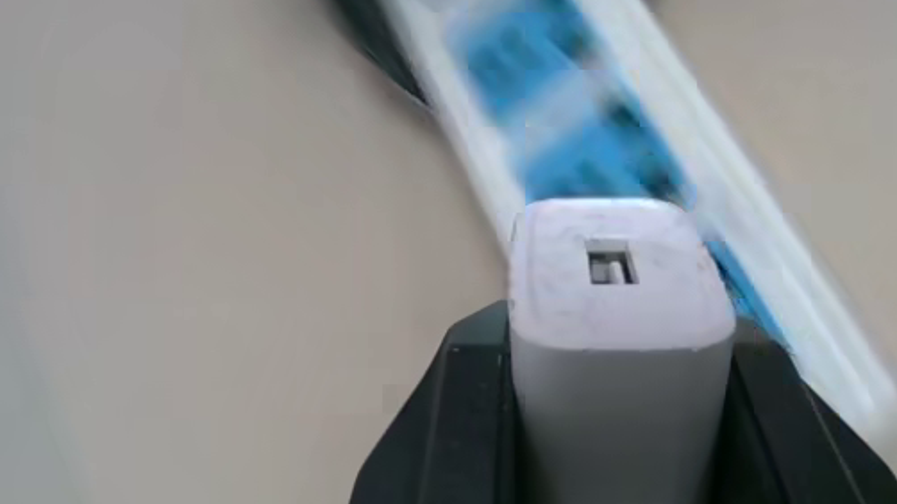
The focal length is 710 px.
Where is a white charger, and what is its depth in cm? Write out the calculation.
Pixel: (622, 319)
Endpoints: (522, 429), (715, 429)
Size in the image = 715 - 522 = 193 px
Actual size ~ 2.0 cm
Distance from the camera = focal length * actual size / size in the image = 710 * 2.0 / 193 = 7.4 cm
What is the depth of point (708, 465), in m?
0.07
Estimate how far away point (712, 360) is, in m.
0.07
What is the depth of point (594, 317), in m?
0.07
